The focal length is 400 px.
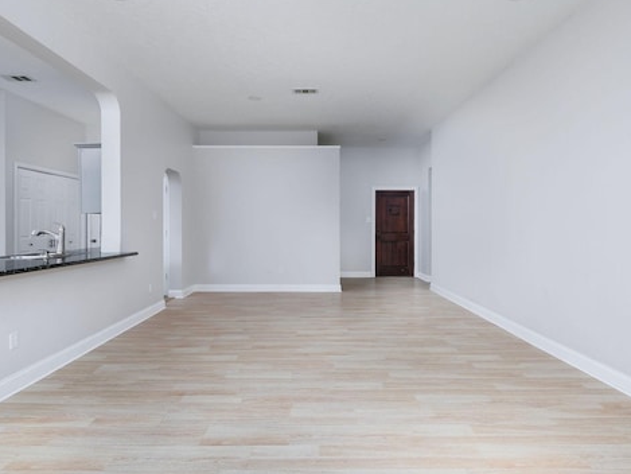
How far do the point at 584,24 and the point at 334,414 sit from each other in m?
3.38

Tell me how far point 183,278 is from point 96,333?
272cm

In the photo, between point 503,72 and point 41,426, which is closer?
point 41,426

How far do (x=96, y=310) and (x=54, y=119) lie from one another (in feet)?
13.6

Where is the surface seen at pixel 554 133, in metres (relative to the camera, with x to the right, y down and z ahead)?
(2.10, -0.90, 3.30)

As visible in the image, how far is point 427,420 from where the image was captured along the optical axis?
90.3 inches

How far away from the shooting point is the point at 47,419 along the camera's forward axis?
2.47 m

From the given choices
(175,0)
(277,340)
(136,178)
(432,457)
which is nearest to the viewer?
(432,457)

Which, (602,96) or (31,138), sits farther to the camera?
(31,138)

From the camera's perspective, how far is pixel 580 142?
117 inches

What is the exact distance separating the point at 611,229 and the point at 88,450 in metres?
3.47

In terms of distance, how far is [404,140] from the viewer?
792 centimetres

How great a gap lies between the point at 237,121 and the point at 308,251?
250cm

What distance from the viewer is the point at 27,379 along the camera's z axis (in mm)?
3000

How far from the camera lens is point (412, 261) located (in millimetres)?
8982

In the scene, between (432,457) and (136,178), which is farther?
(136,178)

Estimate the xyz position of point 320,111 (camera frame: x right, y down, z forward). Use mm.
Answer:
(95, -1896, 5917)

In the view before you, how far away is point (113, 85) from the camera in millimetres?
4217

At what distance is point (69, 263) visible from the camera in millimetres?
3281

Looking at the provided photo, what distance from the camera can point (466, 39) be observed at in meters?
3.54

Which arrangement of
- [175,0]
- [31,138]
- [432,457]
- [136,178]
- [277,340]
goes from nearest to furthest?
[432,457] → [175,0] → [277,340] → [136,178] → [31,138]

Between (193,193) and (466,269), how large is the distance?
4.68 m

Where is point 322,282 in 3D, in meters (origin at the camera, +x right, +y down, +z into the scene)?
(0.14, 0.80, 7.14)
